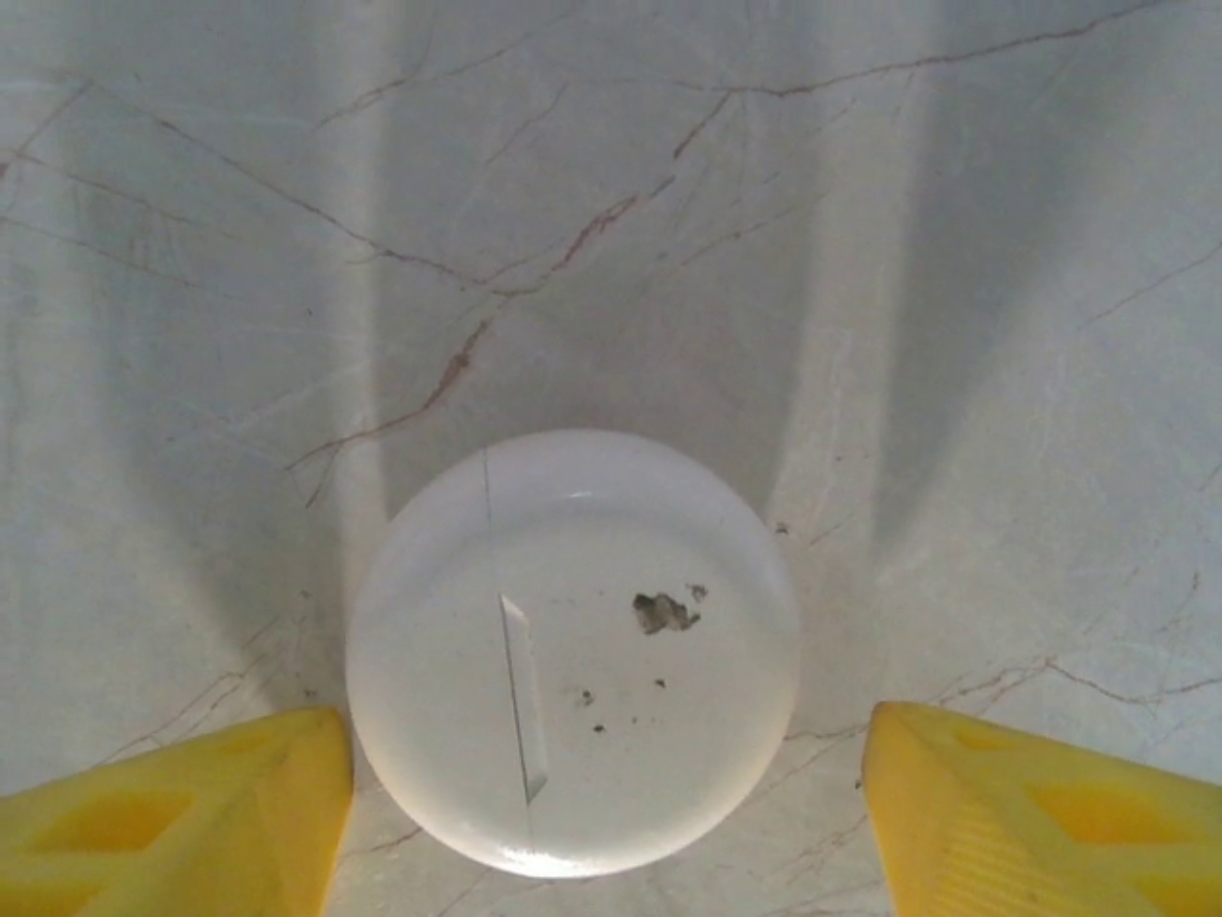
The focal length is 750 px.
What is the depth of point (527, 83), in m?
0.085
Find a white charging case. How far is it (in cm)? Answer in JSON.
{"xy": [573, 652], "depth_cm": 7.4}
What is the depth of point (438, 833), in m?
0.079
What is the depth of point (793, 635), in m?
0.081
